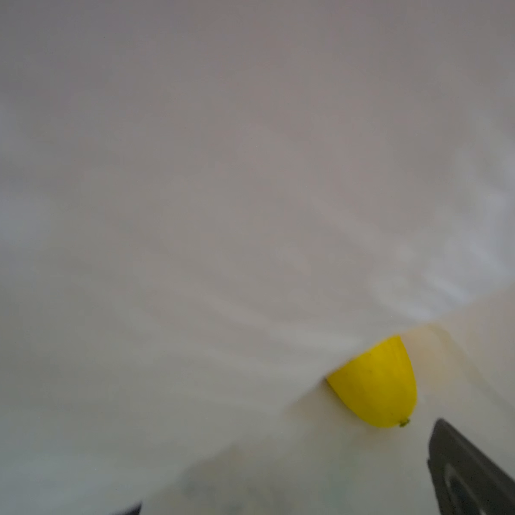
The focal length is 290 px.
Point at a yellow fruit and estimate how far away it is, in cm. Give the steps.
Pixel: (376, 387)
Endpoints: (360, 354), (403, 425)
Apparent span = √((403 − 360)² + (425 − 354)²) = 83 px
True span ≈ 5.1 cm
Depth = focal length × true span ÷ apparent span = 290 × 5.1 ÷ 83 = 17.8 cm
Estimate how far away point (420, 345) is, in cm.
24.0
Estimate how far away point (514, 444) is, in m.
0.218
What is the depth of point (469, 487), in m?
0.072
